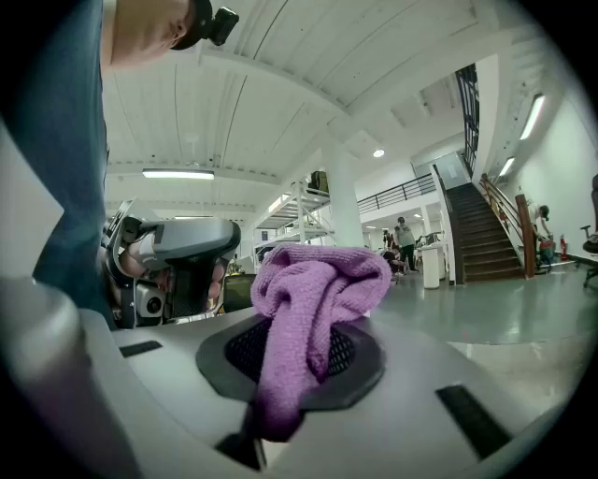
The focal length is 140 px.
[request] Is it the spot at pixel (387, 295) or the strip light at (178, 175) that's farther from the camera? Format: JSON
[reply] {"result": "spot at pixel (387, 295)"}
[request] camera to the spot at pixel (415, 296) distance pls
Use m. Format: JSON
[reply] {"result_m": 1.767}
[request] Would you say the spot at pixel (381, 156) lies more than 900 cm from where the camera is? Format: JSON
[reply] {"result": false}
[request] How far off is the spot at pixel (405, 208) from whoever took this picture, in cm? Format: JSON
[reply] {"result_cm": 547.2}
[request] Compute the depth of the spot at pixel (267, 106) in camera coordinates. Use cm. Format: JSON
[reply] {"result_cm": 125.2}
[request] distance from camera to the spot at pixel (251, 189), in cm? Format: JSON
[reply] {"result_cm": 334.3}
